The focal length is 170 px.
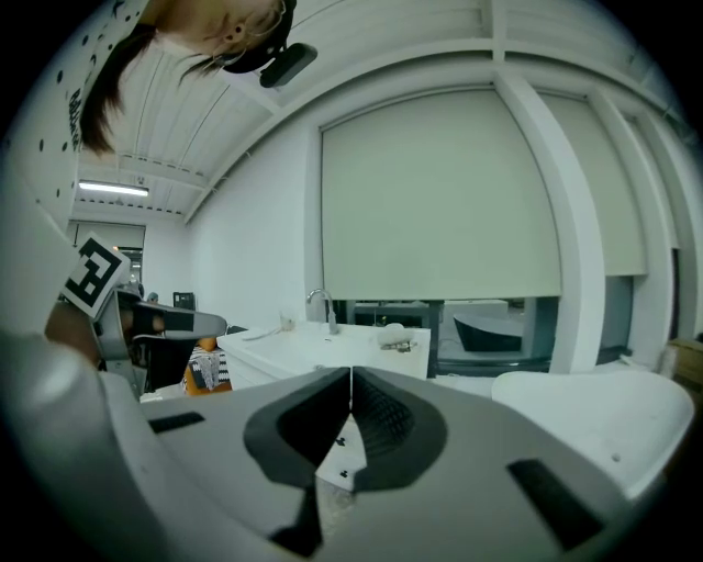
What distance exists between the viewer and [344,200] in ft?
3.67

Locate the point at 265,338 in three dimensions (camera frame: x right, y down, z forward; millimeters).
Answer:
(-523, 324, 859)

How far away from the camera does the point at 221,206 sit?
1767 millimetres

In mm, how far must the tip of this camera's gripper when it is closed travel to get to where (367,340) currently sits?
721

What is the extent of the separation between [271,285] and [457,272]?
1286mm

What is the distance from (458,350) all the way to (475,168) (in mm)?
1362

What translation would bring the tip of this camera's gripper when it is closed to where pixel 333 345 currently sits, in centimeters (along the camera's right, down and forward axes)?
(-10.8, 26.7, 70.4)

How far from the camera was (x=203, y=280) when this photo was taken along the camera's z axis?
205.2cm

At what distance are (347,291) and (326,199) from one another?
2.394 ft

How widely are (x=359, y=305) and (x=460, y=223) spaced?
1.21 meters

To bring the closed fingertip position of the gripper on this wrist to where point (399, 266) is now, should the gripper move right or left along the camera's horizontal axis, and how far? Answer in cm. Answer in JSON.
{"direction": "right", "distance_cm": 26.6}

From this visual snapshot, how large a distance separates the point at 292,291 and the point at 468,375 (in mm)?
1321

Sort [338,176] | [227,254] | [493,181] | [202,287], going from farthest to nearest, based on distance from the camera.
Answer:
1. [202,287]
2. [227,254]
3. [338,176]
4. [493,181]

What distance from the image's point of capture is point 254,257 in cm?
133.5

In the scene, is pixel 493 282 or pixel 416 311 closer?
pixel 493 282

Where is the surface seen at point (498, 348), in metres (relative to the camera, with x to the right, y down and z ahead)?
(1.211, 0.561, 1.095)

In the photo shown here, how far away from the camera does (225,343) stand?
673mm

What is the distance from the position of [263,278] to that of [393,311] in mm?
1214

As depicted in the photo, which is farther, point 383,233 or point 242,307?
point 242,307

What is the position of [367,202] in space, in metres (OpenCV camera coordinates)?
(0.078, -0.539, 1.043)

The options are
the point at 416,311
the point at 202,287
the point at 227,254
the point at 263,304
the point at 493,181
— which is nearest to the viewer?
the point at 493,181

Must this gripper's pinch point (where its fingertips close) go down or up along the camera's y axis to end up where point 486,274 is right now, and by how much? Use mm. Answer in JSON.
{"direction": "up", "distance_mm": 95}

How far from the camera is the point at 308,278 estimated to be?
1.10 meters

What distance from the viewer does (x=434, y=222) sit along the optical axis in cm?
86.4

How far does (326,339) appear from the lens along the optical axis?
85.3 cm

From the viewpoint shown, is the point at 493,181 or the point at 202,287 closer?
the point at 493,181

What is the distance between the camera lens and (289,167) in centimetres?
114.6
